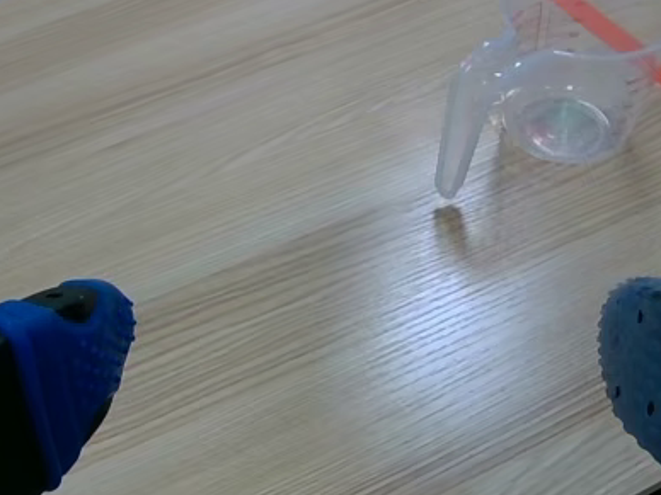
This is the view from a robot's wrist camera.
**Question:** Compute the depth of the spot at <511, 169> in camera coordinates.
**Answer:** roughly 40.0 cm

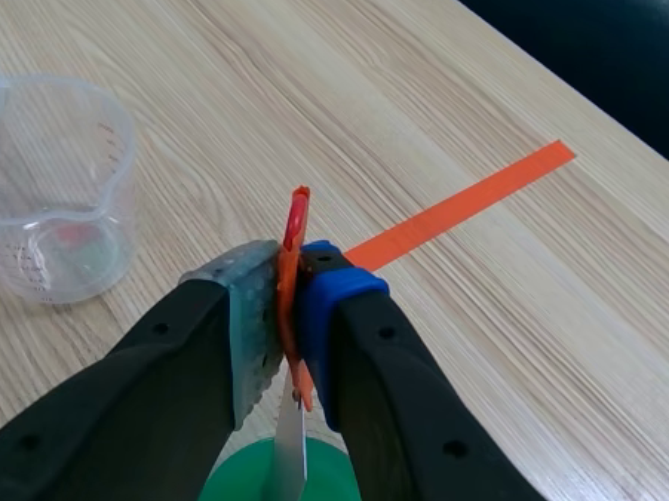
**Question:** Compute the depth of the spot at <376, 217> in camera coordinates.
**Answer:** roughly 36.6 cm

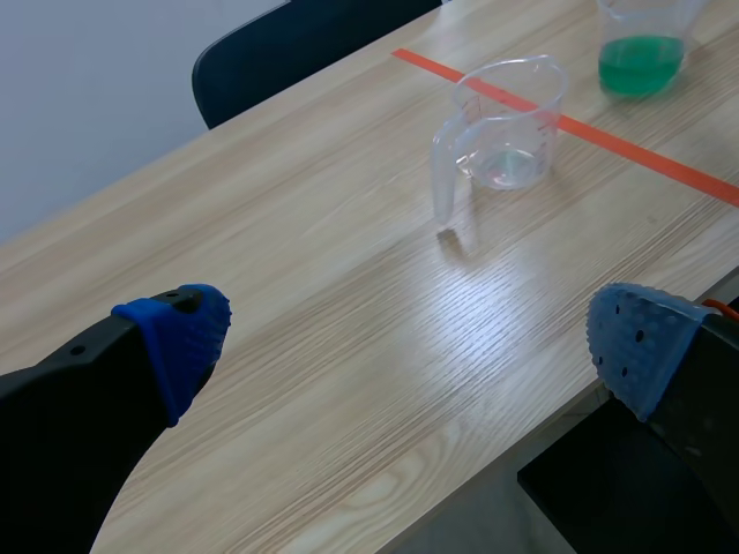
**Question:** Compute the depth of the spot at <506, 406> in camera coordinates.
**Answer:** roughly 29.2 cm

